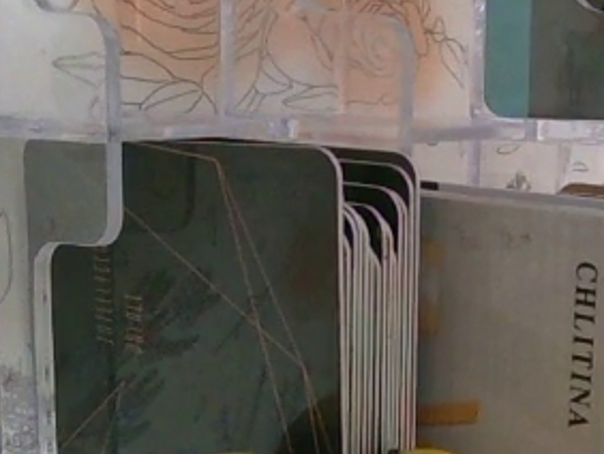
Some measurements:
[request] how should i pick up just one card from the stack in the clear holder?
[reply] grip the front one lightly by its top edge and slide it straight up so the others stay in place.
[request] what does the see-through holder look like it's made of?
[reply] clear plastic, maybe acrylic
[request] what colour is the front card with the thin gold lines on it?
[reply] it's a dark green, close to black.
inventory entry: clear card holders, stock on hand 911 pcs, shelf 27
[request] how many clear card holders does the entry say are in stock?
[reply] the entry lists 911 pcs in stock.
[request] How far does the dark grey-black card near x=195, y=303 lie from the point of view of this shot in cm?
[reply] 10.3
